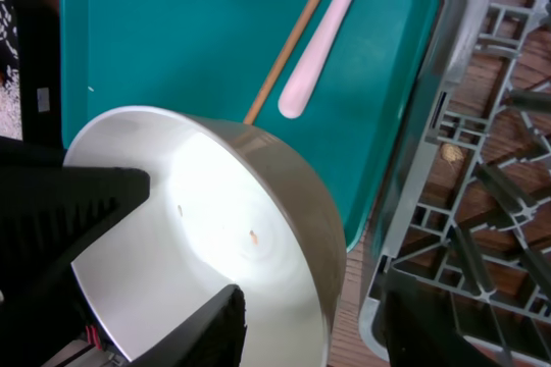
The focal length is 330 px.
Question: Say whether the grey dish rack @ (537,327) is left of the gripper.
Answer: No

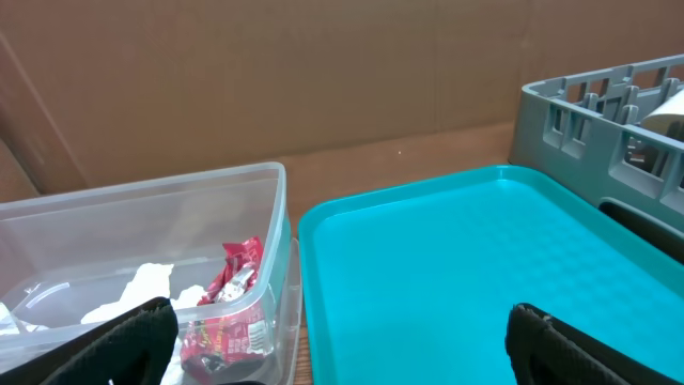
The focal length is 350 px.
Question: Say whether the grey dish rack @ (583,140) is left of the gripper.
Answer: No

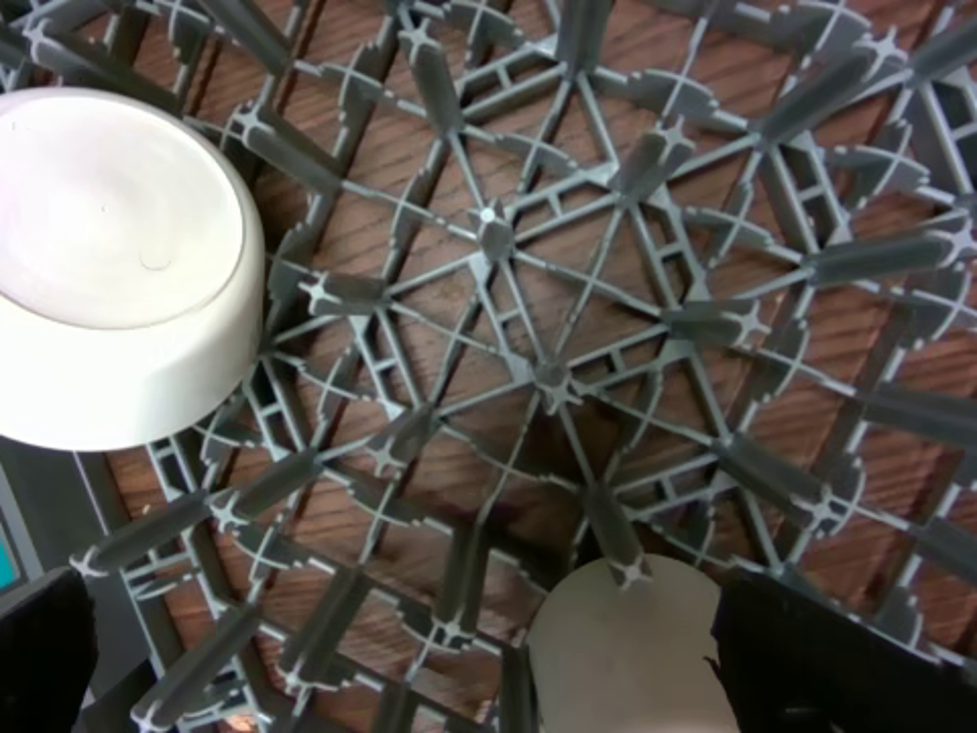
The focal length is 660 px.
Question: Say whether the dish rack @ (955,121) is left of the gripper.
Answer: No

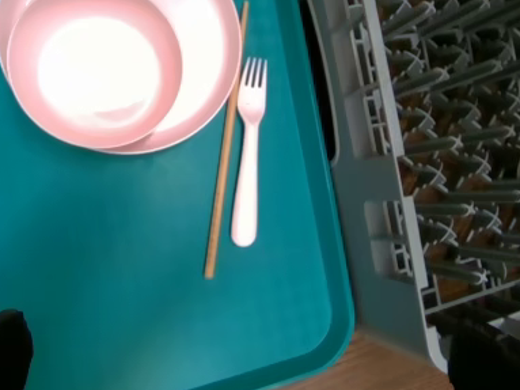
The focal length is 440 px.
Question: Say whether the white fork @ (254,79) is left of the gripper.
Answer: No

